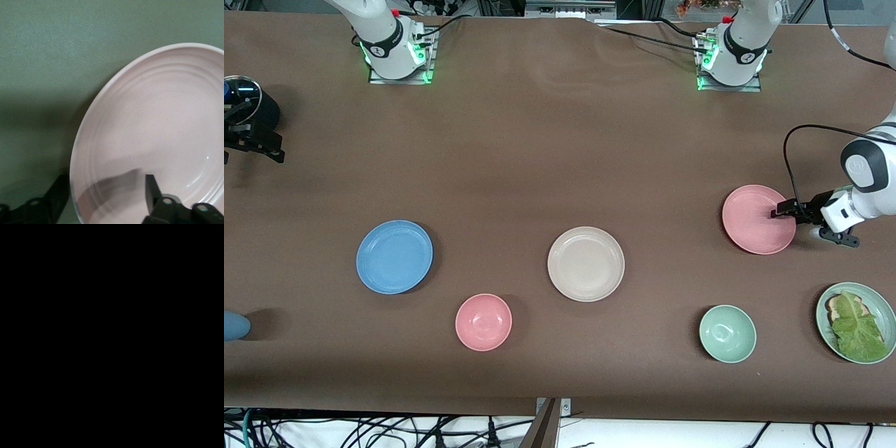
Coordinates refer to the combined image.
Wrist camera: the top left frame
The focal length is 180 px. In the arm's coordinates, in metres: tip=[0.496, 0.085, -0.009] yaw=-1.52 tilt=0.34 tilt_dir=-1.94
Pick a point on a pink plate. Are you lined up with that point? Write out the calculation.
Pink plate: pixel (172, 135)
Where the gripper would land: (106, 182)
Gap right in the picture ≈ 0.066 m
Gap up in the picture ≈ 0.038 m
Picture right, in the arm's axes = (cos(yaw), sin(yaw)) = (cos(-1.52), sin(-1.52)) = (0.051, -0.999)
Picture up, in the arm's axes = (-sin(yaw), cos(yaw)) = (0.999, 0.051)
Move = gap right × picture right + gap up × picture up = 0.066 × (0.051, -0.999) + 0.038 × (0.999, 0.051) = (0.041, -0.064) m
New position = tip + move = (0.496, 0.085) + (0.041, -0.064) = (0.537, 0.021) m
Distance to move = √(0.041² + (-0.064)²) = 0.076 m
Lined up (within 0.02 m)? 0.076 ≥ 0.02, so no
